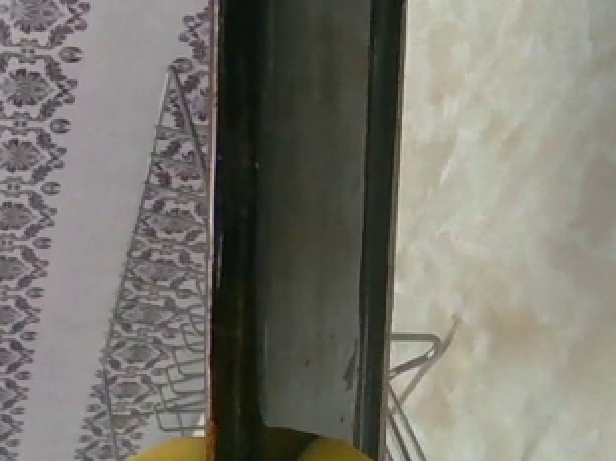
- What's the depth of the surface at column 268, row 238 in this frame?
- Approximately 3 inches.
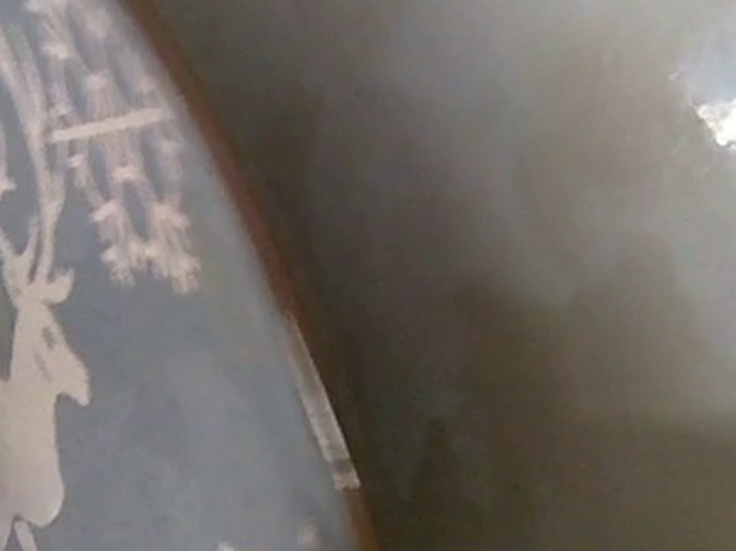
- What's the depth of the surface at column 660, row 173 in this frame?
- Approximately 4 inches.
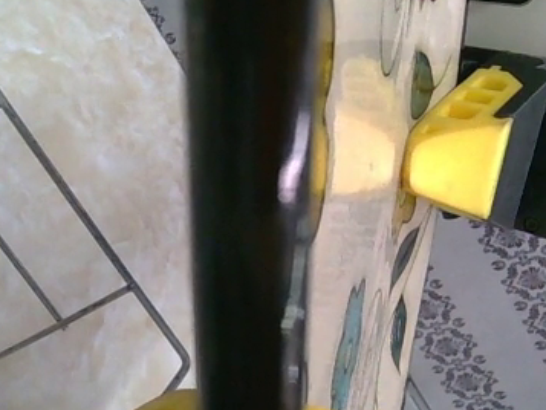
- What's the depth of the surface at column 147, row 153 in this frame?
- Approximately 22 inches.
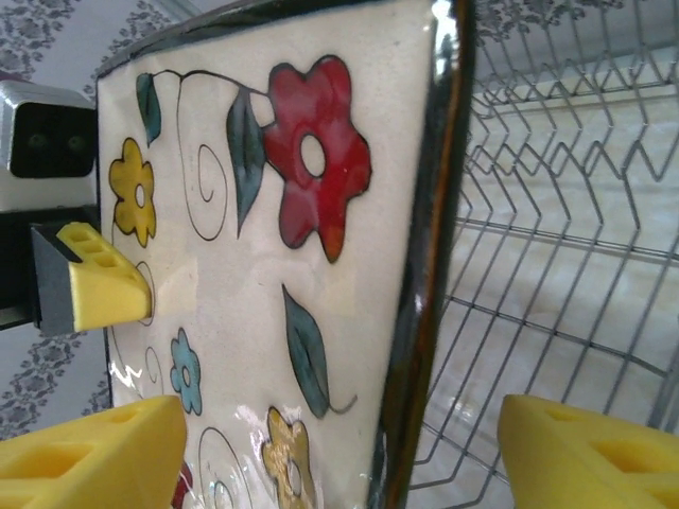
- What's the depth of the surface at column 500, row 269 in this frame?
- Approximately 16 inches.
